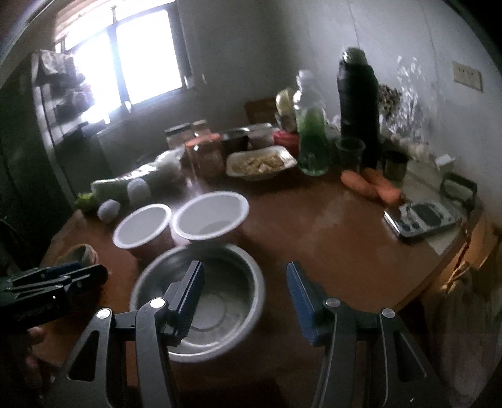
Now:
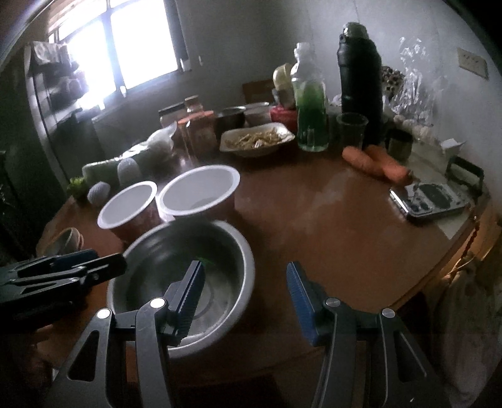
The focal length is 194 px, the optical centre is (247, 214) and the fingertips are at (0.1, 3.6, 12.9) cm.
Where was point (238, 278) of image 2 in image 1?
[249, 294]
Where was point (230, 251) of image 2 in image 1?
[241, 272]
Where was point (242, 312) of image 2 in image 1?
[254, 324]
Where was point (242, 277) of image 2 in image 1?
[253, 293]
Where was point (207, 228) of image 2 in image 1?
[220, 251]
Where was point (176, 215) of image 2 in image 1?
[191, 239]
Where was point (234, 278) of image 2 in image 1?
[245, 294]
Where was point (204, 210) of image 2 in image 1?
[217, 235]
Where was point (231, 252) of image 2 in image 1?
[242, 272]
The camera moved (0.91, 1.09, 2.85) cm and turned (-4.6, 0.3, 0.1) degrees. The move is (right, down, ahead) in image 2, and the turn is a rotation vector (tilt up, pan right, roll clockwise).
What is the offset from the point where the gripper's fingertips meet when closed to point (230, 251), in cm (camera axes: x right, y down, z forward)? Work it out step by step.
Same point in image 1: (241, 272)
Lens distortion: too large to triangulate
Estimated depth ≈ 17.9 cm
Right of the camera = (x − centre x) × depth ÷ focal length = (230 − 247) × 17.9 ÷ 194 = -1.6 cm
Down from the camera = (y − centre y) × depth ÷ focal length = (251 − 214) × 17.9 ÷ 194 = 3.4 cm
From the fingertips = (right, down, depth) − fingertips = (-1.6, 3.4, 17.9) − (0.1, 3.6, 12.9) = (-1.7, -0.2, 5.0) cm
Between the fingers? no
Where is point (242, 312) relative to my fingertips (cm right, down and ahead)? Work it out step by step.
Same point in image 1: (254, 324)
Lens distortion: too large to triangulate
Estimated depth ≈ 12.1 cm
Right of the camera ≈ -0.3 cm
Down from the camera ≈ 6.7 cm
From the fingertips = (right, down, depth) − fingertips = (-0.3, 6.7, 12.1) − (0.1, 3.6, 12.9) = (-0.4, 3.1, -0.8) cm
Between the fingers? no
